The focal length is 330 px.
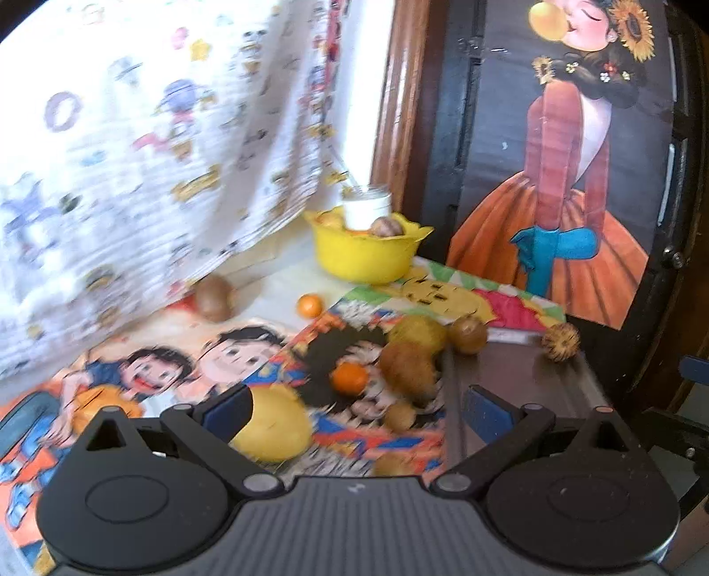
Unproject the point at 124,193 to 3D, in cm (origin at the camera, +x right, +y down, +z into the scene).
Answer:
(-20.1, -9.8, 22.1)

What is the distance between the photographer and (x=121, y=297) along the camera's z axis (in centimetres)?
25.6

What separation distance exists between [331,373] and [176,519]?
0.293 metres

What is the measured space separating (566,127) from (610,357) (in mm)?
695

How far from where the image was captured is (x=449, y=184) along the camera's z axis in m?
0.807

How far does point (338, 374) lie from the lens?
12.06 inches

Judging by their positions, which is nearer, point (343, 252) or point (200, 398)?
point (200, 398)

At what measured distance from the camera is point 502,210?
0.781 meters

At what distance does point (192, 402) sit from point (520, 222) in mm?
834

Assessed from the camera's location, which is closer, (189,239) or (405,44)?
(189,239)

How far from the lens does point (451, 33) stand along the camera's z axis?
62.6 cm

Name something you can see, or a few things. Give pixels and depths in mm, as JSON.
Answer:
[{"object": "spiky brown ball", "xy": [561, 340], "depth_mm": 362}]

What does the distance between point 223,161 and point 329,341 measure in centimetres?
24.4

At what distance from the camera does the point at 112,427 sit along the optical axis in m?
0.076

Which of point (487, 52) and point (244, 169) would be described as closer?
point (244, 169)

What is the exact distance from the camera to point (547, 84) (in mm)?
598

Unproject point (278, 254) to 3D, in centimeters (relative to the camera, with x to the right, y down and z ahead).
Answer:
(-13.7, -9.1, 56.0)

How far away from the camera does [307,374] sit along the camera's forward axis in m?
0.328
